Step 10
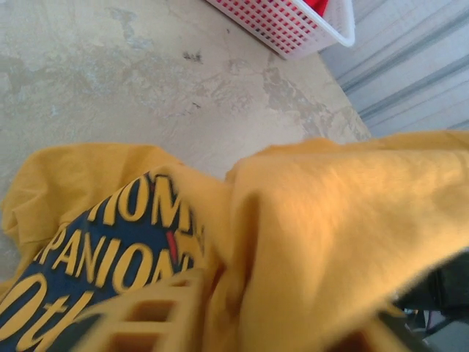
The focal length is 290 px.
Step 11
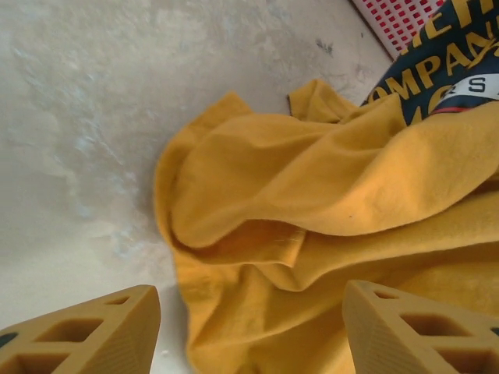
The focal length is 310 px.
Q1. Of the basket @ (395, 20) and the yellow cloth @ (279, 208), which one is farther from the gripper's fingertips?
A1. basket

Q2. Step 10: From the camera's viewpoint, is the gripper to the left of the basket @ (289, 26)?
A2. Yes.

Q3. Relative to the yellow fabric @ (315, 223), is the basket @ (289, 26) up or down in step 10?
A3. up

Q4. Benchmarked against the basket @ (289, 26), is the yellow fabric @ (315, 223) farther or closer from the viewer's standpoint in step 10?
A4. closer

